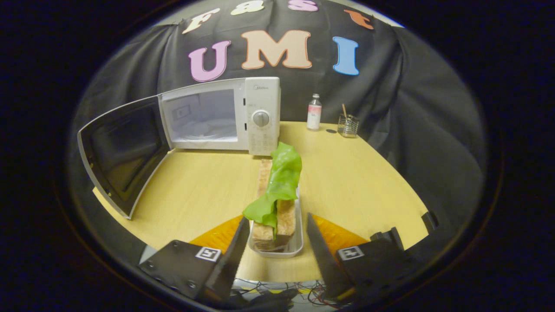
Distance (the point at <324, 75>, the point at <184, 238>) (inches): 34.8
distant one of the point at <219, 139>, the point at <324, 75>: point at <324, 75>
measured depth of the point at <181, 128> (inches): 15.8
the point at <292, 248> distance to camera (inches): 6.7
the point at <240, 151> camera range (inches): 17.9
